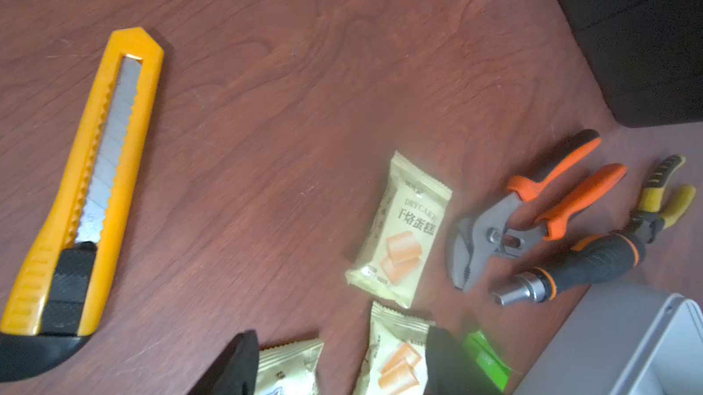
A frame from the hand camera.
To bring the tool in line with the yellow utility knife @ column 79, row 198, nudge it left.
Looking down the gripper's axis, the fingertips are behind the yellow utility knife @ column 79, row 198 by 0.052 m.
